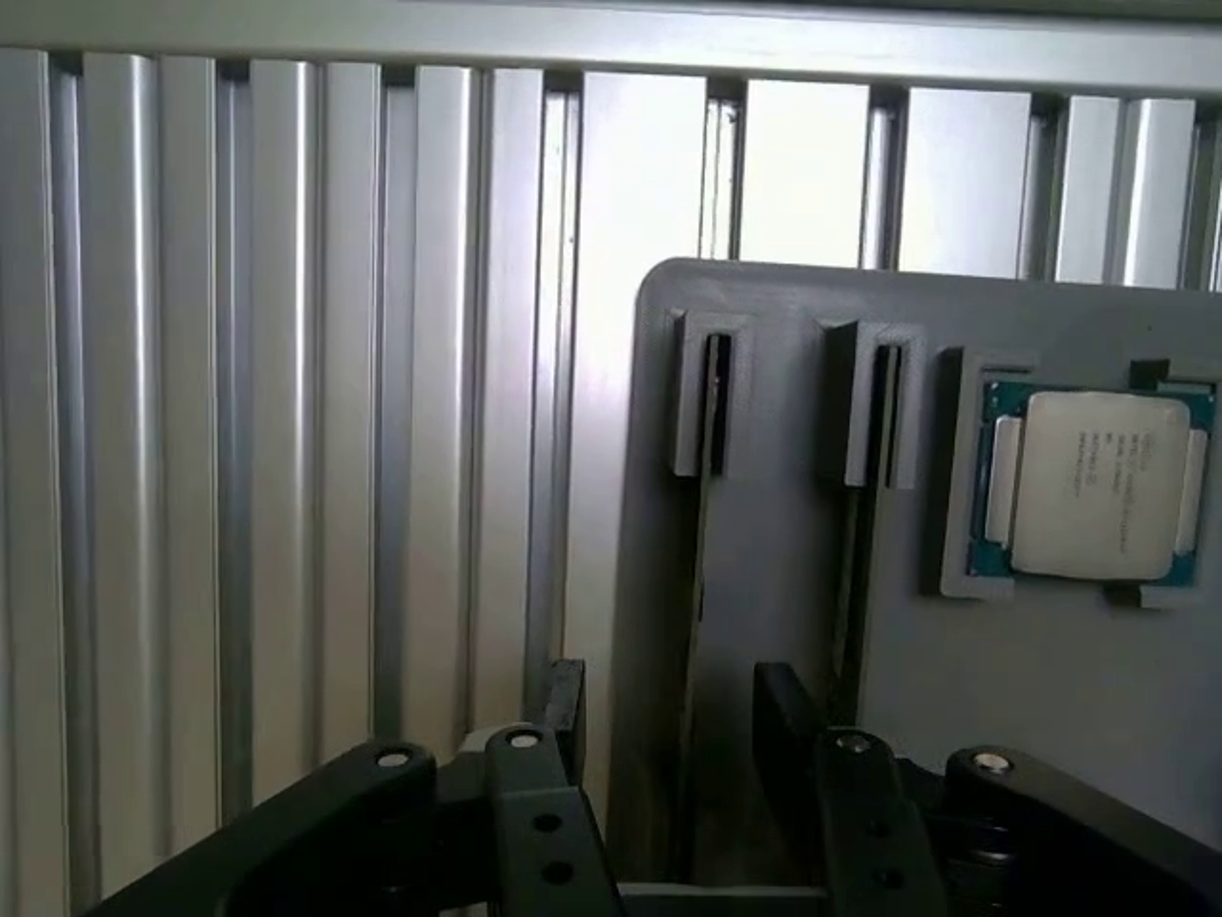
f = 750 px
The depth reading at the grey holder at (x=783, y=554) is 7.2 inches.
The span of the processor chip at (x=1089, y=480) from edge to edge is 2.0 inches.
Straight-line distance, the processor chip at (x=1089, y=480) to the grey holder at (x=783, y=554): 2.8 inches.
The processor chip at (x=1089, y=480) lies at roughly 6.7 inches from the camera.
